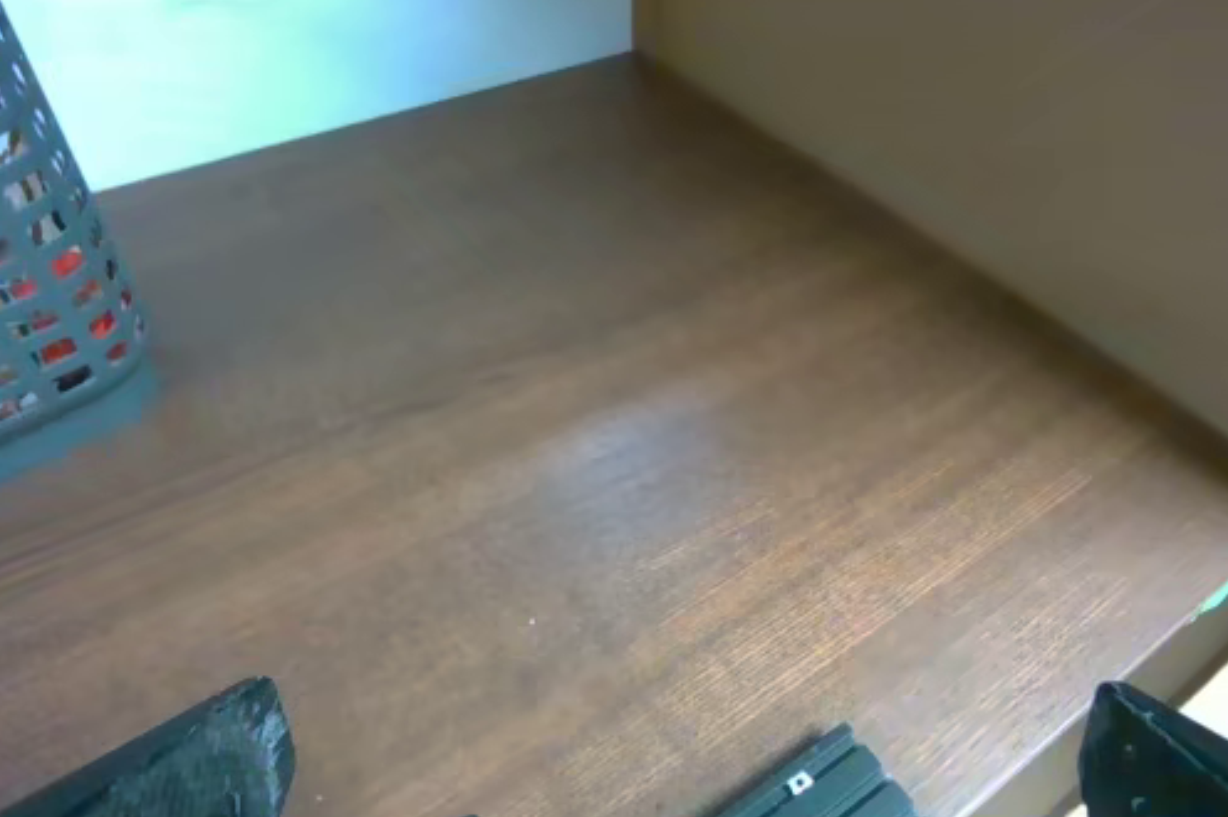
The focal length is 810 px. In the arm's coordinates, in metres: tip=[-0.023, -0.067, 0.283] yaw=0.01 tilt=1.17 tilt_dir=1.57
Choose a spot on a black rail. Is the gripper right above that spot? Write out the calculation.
Black rail: at (786, 813)
Spot straight below the gripper: below the image
Gap right in the image ≈ 0.048 m
Gap up in the image ≈ 0.076 m
Image right, in the arm's axes = (cos(yaw), sin(yaw)) = (cos(0.01), sin(0.01)) = (1.000, 0.010)
Image up, in the arm's axes = (-sin(yaw), cos(yaw)) = (-0.010, 1.000)
Move = gap right × image right + gap up × image up = 0.048 × (1.000, 0.010) + 0.076 × (-0.010, 1.000) = (0.047, 0.076) m
Goal = tip + move = (-0.023, -0.067) + (0.047, 0.076) = (0.024, 0.009) m
Length of the move = √(0.047² + 0.076²) = 0.089 m
Lined up (within 0.02 m)? 0.089 ≥ 0.02, so no
